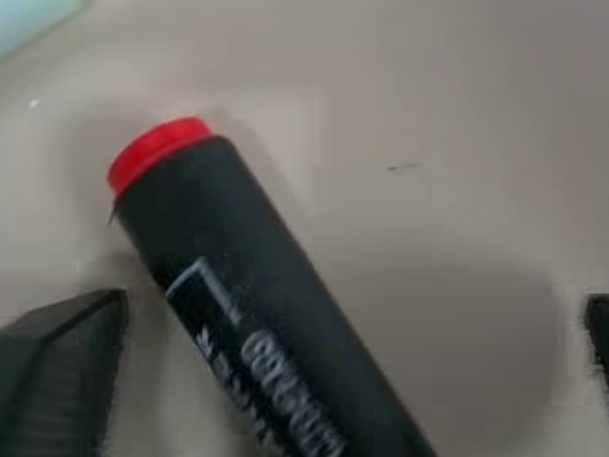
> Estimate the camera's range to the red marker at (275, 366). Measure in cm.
8.8 centimetres.
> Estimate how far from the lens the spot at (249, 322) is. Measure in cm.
8.9 centimetres.
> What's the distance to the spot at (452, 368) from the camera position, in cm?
10.1 centimetres.
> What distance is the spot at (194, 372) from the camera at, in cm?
10.1 centimetres.
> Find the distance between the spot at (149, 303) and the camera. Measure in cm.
10.3 centimetres.
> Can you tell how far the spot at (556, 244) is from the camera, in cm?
10.6 centimetres.
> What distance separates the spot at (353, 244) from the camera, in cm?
10.6 centimetres.
